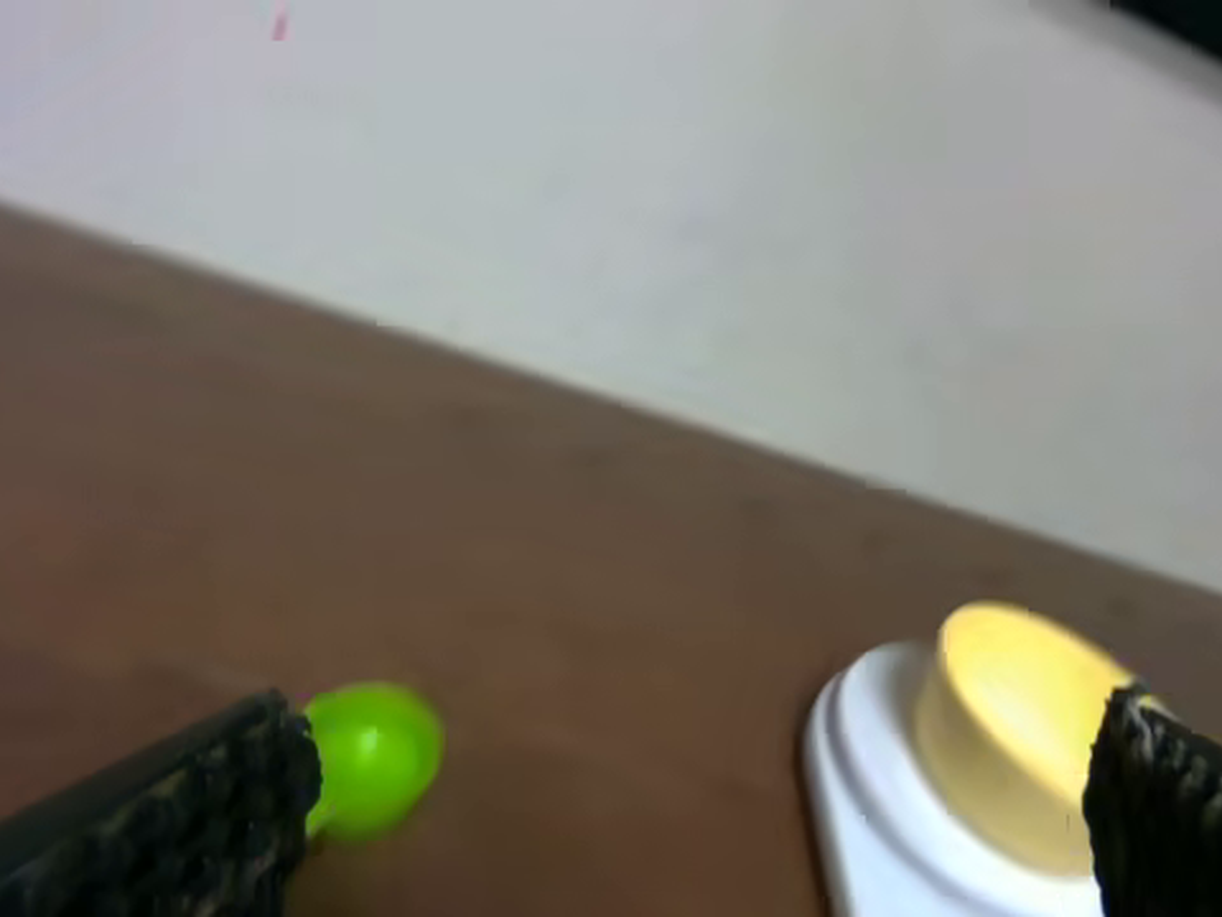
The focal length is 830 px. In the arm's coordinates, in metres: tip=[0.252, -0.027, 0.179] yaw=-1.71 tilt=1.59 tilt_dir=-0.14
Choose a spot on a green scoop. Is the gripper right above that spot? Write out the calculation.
Green scoop: pixel (372, 755)
Where the gripper would land: below the image
Gap right in the image ≈ -0.055 m
Gap up in the image ≈ 0.142 m
Image right, in the arm's axes = (cos(yaw), sin(yaw)) = (cos(-1.71), sin(-1.71)) = (-0.139, -0.990)
Image up, in the arm's axes = (-sin(yaw), cos(yaw)) = (0.990, -0.139)
Move = gap right · image right + gap up · image up = -0.055 · (-0.139, -0.990) + 0.142 · (0.990, -0.139) = (0.148, 0.035) m
Target = tip + move = (0.252, -0.027) + (0.148, 0.035) = (0.400, 0.008) m
Distance to move = √(0.148² + 0.035²) = 0.152 m
Lined up (within 0.02 m)? 0.152 ≥ 0.02, so no
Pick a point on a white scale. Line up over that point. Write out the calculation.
White scale: pixel (866, 790)
Where the gripper would land: below the image
Gap right in the image ≈ 0.129 m
Gap up in the image ≈ 0.173 m
Image right, in the arm's axes = (cos(yaw), sin(yaw)) = (cos(-1.71), sin(-1.71)) = (-0.139, -0.990)
Image up, in the arm's axes = (-sin(yaw), cos(yaw)) = (0.990, -0.139)
Move = gap right · image right + gap up · image up = 0.129 · (-0.139, -0.990) + 0.173 · (0.990, -0.139) = (0.153, -0.152) m
Target = tip + move = (0.252, -0.027) + (0.153, -0.152) = (0.405, -0.179) m
Distance to move = √(0.153² + (-0.152)²) = 0.216 m
Lined up to begin with (within 0.02 m)? 0.216 ≥ 0.02, so no
